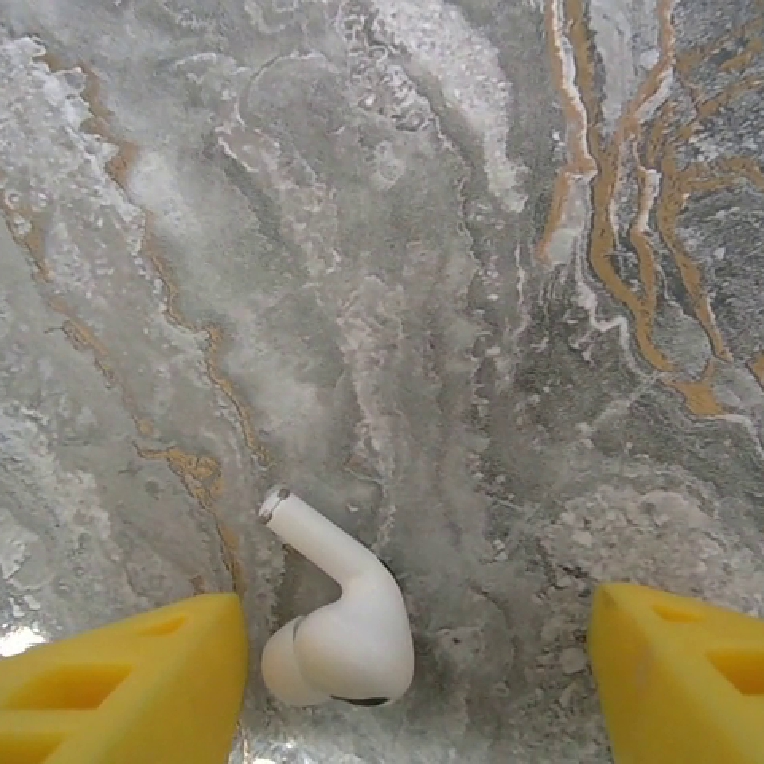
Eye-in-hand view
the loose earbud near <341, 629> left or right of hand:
Left
